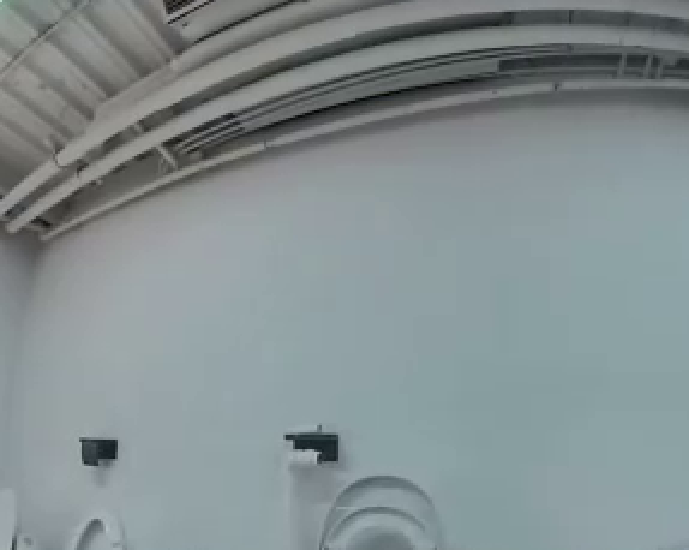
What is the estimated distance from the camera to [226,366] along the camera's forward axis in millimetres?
1397

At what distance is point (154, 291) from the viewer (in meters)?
1.69

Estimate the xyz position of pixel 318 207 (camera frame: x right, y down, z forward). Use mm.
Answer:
(-111, -289, 1612)

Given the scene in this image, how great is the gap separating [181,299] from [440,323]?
1.15 metres

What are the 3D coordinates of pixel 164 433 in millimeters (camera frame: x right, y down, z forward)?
(-778, 637, 1344)

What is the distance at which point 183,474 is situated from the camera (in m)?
1.24

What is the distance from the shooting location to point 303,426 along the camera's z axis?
1129 millimetres

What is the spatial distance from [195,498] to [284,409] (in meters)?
0.53

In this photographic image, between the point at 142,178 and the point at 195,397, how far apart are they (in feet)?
4.64

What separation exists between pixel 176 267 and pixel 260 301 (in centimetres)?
54.3

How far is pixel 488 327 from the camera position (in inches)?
47.02

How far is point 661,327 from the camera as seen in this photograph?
103.7cm

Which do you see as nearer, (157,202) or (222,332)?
(222,332)

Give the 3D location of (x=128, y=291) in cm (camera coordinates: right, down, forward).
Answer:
(-111.7, 3.7, 175.9)

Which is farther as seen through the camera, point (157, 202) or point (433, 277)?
point (157, 202)

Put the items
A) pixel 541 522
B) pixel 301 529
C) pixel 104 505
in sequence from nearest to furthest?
pixel 541 522, pixel 301 529, pixel 104 505

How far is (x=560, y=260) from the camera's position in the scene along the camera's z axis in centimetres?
123.7

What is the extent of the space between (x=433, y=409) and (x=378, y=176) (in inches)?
38.90

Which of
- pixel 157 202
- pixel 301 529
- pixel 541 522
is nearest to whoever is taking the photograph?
pixel 541 522

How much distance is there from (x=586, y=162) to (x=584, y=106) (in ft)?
1.12

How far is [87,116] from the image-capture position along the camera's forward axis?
1.84 m

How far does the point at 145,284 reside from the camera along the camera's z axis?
1.74 meters

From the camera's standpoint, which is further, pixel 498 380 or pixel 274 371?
pixel 274 371
